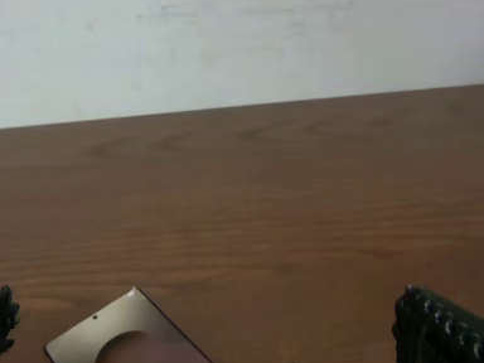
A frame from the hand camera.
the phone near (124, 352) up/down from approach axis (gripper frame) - 15.6 cm down.
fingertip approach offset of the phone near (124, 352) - 11.5 cm.
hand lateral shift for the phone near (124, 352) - 5.2 cm to the left.
